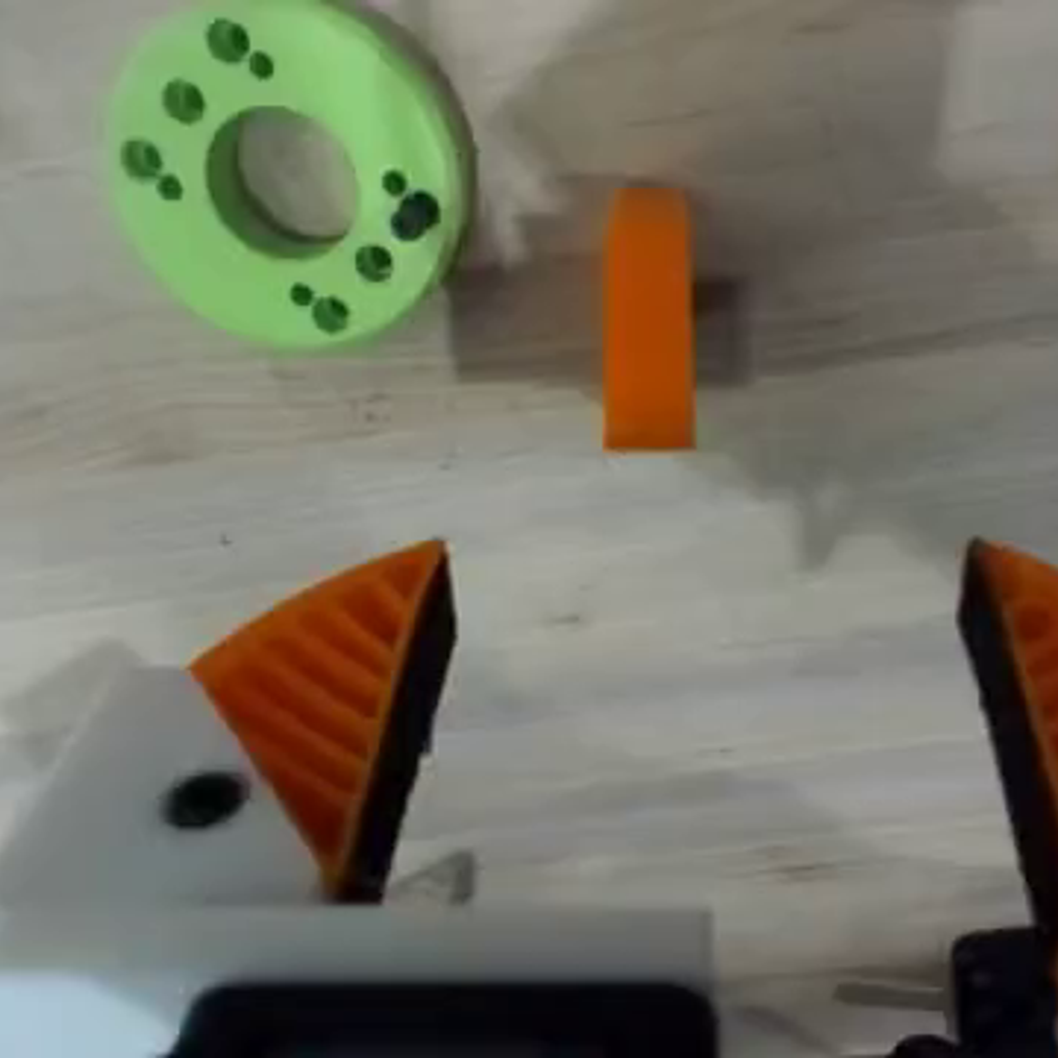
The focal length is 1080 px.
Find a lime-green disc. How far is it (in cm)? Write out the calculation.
Location: (245, 57)
Edge pixels: (110, 174), (471, 174)
Apparent span = 471 − 110 = 361 px
Actual span ≈ 9.0 cm
Distance = focal length × actual span ÷ apparent span = 1080 × 9.0 ÷ 361 = 26.9 cm
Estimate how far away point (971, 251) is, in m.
0.302
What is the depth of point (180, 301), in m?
0.306
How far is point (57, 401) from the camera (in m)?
0.319
